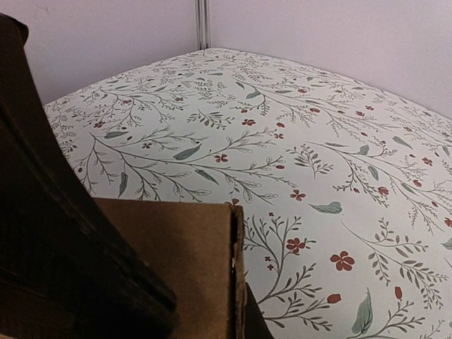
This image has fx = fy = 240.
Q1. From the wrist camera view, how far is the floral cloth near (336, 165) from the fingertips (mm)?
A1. about 178 millimetres

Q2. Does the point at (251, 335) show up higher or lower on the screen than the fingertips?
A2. lower

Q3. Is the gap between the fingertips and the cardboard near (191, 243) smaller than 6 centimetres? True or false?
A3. true

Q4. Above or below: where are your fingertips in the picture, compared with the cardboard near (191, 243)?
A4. below

